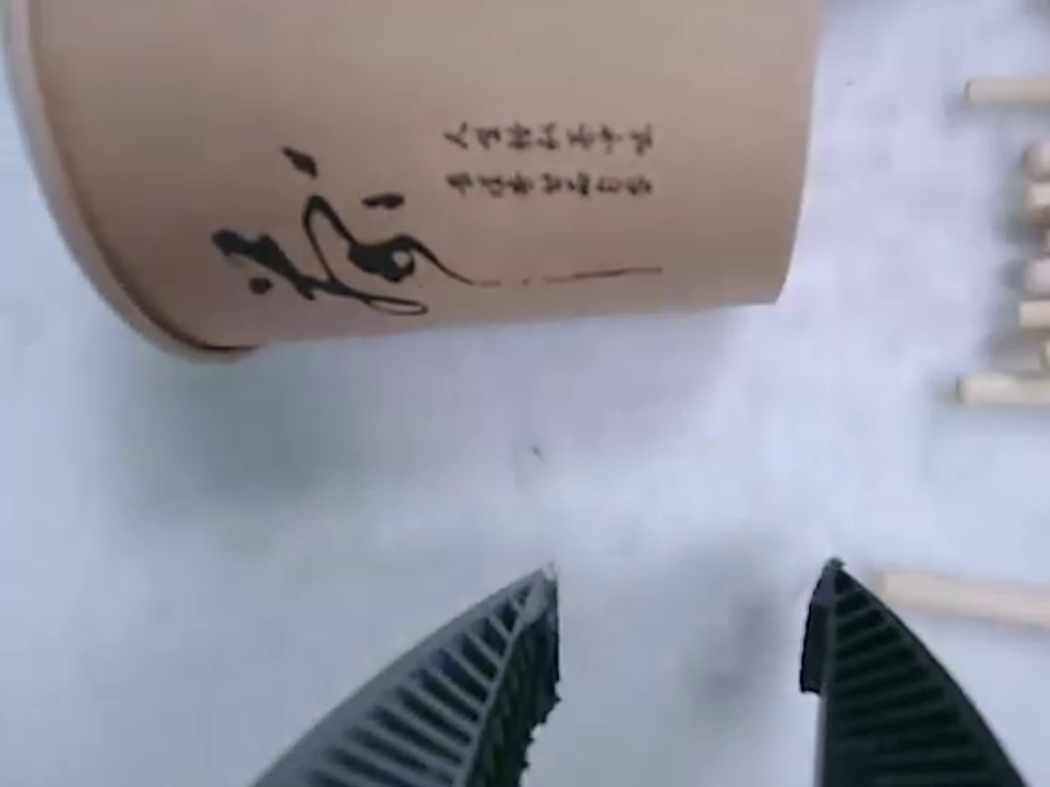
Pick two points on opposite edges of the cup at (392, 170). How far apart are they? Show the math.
Actual span ≈ 8.1 cm
Endpoints: (34, 170), (804, 170)
Span in pixels = 804 - 34 = 770 px
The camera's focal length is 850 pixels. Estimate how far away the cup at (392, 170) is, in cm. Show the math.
Depth = focal length · actual span / span in pixels = 850 · 8.1 / 770 = 8.9 cm
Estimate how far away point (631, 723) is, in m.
0.15
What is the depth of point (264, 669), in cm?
16.8
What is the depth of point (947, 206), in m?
0.14
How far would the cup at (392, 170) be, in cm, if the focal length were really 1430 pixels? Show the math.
Depth = focal length · actual span / span in pixels = 1430 · 8.1 / 770 = 15.0 cm
